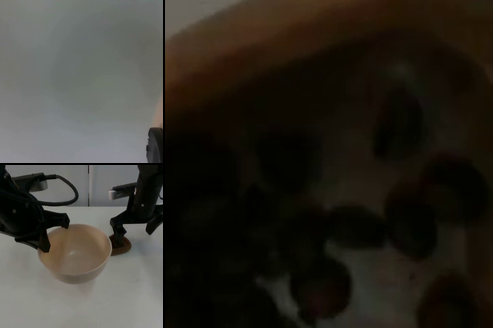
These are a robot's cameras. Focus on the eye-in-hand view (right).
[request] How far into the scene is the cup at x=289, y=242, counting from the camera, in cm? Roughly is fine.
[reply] 15 centimeters
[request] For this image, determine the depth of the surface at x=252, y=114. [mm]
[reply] 142 millimeters
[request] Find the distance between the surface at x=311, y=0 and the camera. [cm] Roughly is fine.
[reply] 12 centimeters
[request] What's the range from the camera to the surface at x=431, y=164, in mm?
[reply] 144 millimeters
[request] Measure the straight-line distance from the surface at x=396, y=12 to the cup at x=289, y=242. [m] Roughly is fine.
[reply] 0.04 meters
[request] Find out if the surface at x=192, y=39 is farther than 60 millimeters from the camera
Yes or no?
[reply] Yes
